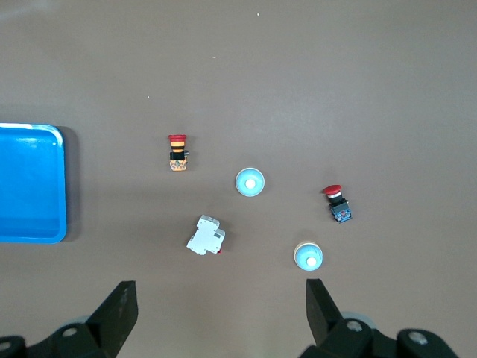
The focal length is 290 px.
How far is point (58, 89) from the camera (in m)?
0.631
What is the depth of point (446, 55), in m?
0.610
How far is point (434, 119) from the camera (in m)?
0.626
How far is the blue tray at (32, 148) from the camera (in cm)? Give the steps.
Actual span ≈ 26.0 cm
Opposite edges: (33, 124), (33, 242)
Span in the image = 242 - 124 = 118 px
Distance = focal length · actual span / span in the image = 290 · 26.0 / 118 = 63.9 cm
